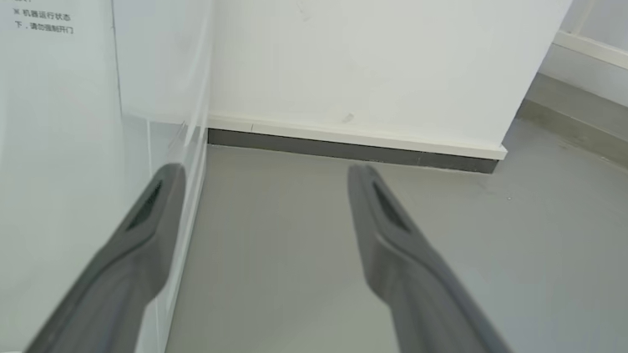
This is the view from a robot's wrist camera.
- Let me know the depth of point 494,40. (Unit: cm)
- Approx. 87.6 cm
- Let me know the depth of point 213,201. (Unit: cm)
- Approx. 82.1 cm
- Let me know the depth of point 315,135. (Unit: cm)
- Approx. 95.9 cm
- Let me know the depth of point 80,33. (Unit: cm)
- Approx. 19.7 cm
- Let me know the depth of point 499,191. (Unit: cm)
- Approx. 102.1 cm
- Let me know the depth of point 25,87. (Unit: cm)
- Approx. 21.2 cm
